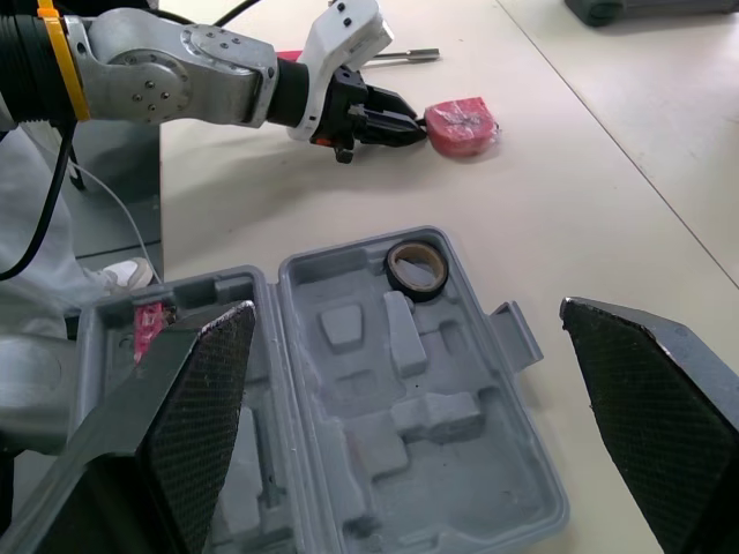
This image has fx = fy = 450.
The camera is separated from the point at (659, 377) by 69 millimetres.
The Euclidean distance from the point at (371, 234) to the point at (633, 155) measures 242 millimetres.
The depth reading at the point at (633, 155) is 388 millimetres.
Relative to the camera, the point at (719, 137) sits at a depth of 398 millimetres.
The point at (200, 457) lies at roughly 70 millimetres from the camera.
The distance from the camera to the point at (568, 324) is 101 millimetres.
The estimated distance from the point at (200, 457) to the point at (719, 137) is 494 millimetres.
